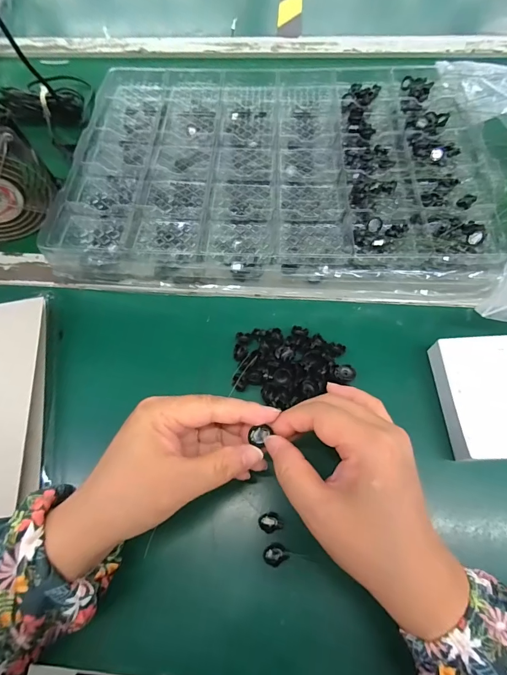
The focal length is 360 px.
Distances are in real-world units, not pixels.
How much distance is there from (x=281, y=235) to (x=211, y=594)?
309 millimetres

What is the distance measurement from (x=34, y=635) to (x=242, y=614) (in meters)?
0.13

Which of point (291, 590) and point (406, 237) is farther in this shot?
point (406, 237)

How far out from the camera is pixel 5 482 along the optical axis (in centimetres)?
28.5

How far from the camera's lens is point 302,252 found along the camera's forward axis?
1.147ft

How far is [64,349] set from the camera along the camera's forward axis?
351 mm

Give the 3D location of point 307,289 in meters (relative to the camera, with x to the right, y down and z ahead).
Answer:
(0.055, -0.049, 0.369)

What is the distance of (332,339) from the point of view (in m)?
0.35

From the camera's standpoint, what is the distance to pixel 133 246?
0.35m

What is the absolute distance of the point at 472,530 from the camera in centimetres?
27.6

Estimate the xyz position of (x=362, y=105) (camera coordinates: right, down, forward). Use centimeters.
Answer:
(13.3, -28.5, 43.6)

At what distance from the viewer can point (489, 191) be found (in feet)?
1.18

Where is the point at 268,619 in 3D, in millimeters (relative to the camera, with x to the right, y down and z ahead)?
(10, 197, 259)

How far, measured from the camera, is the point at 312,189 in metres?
0.39

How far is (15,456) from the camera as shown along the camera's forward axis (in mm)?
291

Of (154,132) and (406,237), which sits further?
(154,132)

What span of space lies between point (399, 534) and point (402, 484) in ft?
0.08

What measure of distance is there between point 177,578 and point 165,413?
14.5 centimetres

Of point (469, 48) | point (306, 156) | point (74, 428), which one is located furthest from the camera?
point (469, 48)

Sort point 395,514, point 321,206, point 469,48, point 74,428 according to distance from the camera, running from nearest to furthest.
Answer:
point 395,514 < point 74,428 < point 321,206 < point 469,48

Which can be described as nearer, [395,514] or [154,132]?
[395,514]

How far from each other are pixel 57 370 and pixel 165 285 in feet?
0.43

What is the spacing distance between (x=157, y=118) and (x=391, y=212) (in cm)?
30.8
